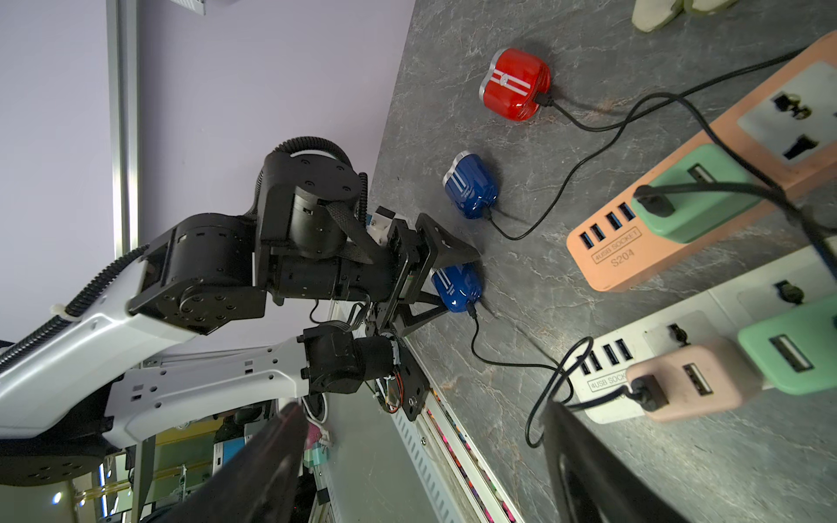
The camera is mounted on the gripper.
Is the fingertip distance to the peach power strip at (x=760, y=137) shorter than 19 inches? yes
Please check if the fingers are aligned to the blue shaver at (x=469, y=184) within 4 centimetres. no
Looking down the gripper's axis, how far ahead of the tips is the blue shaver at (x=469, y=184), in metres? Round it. It's 0.26 metres.
